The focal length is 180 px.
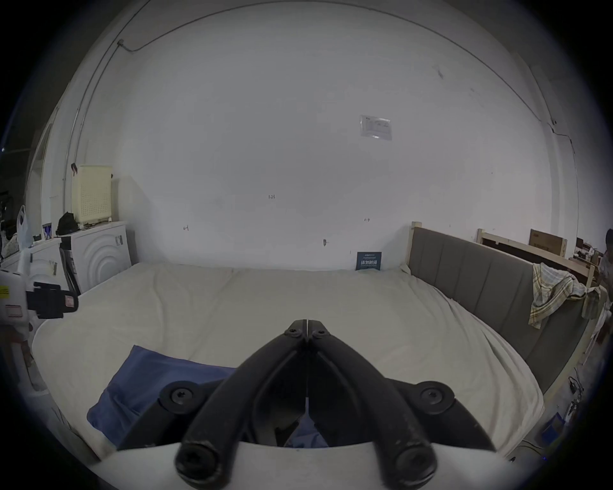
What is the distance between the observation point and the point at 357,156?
1038 mm

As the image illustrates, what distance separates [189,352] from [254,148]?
111.0 centimetres

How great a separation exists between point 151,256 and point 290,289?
125.0 cm

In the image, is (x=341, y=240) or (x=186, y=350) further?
(x=341, y=240)

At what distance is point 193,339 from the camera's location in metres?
0.454

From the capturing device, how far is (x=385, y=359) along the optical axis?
0.417 meters

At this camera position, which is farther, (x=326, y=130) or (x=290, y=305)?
(x=326, y=130)

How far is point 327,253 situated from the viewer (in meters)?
1.168

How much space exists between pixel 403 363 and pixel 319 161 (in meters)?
1.085

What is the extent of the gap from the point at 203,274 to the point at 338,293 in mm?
776

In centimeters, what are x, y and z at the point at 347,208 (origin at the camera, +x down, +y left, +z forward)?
(-23.4, -25.9, 111.0)

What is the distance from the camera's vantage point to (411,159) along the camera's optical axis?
40.91 inches

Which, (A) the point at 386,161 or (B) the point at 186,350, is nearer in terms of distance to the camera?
(B) the point at 186,350

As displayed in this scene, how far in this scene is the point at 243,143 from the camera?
100.2 cm

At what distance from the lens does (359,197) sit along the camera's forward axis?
1097 mm

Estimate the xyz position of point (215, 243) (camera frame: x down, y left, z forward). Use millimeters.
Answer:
(-12, 622, 1137)

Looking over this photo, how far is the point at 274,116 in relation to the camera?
0.966m

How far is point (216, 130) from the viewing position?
970mm

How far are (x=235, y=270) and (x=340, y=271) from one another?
0.654m

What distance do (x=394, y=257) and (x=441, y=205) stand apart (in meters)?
0.562

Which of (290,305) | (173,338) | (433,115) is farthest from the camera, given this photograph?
(433,115)

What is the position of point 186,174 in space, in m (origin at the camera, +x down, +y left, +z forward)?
(-0.496, 0.840, 1.028)

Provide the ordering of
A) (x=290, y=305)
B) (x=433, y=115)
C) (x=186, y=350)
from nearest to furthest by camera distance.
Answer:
(x=186, y=350) → (x=290, y=305) → (x=433, y=115)
